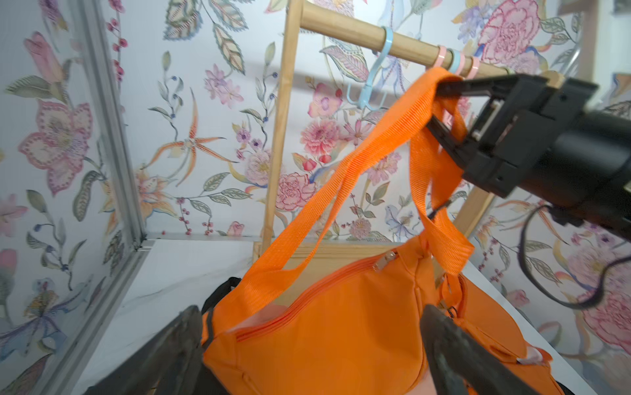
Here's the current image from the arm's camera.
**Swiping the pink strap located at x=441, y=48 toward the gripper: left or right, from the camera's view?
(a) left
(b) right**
a

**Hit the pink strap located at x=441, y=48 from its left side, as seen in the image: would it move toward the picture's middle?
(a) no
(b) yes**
a

